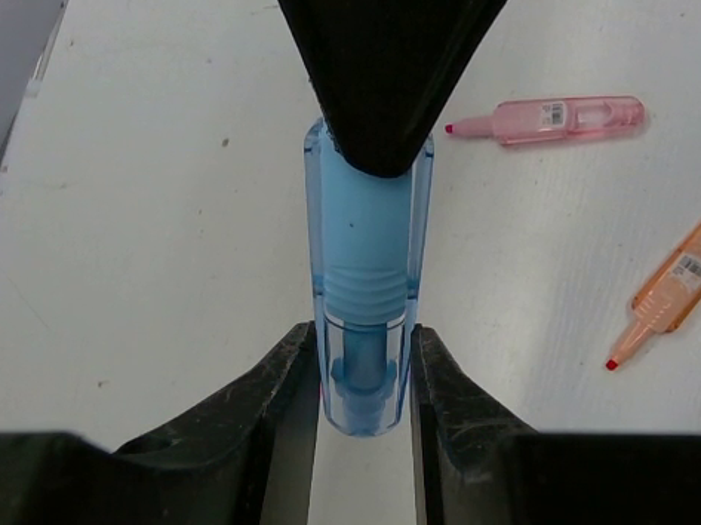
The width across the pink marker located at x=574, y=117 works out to 24 mm.
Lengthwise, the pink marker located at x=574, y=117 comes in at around 116 mm.
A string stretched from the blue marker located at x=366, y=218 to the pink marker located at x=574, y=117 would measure 262 mm.
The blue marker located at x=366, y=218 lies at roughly 122 mm from the camera.
